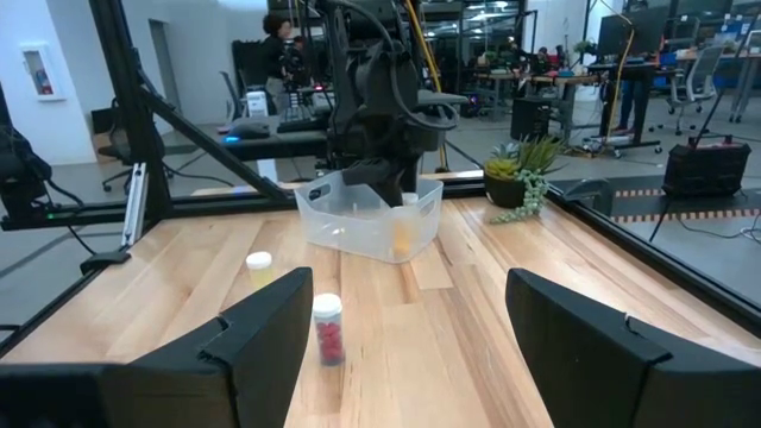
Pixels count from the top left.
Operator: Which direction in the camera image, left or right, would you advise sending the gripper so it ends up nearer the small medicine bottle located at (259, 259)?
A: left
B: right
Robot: A
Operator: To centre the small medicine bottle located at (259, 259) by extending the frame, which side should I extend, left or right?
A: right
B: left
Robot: B
